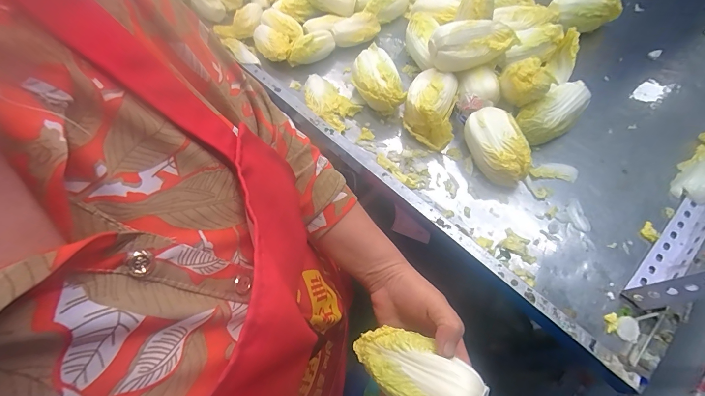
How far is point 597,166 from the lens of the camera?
0.555 m

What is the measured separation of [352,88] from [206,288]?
0.557 meters

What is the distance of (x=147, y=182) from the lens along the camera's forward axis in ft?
0.565

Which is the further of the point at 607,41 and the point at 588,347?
the point at 607,41

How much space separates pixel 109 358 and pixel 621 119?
2.589ft

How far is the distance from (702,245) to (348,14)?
72.9 cm

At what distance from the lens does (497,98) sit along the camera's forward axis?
56.9 cm

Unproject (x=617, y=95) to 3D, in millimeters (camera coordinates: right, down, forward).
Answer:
(514, -200, 639)

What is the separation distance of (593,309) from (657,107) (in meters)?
0.440

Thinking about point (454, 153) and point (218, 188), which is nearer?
point (218, 188)

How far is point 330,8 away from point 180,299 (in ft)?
2.352

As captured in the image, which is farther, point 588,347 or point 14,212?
point 588,347

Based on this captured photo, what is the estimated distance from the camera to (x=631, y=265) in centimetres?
46.7

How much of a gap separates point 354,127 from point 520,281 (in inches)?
14.47

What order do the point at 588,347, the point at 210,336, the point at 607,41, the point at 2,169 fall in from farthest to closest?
1. the point at 607,41
2. the point at 588,347
3. the point at 210,336
4. the point at 2,169

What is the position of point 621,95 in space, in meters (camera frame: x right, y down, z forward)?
(0.518, -0.198, 0.635)

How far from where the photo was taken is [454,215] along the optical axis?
1.679 ft

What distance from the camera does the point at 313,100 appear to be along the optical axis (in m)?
0.631

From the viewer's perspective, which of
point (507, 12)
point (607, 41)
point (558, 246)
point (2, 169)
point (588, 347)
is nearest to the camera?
point (2, 169)

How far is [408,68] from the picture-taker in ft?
2.272

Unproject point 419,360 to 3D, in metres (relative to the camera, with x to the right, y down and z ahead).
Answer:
(0.056, 0.138, 0.279)

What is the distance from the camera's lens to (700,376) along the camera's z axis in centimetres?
45.4

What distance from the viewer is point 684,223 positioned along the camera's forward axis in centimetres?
49.2
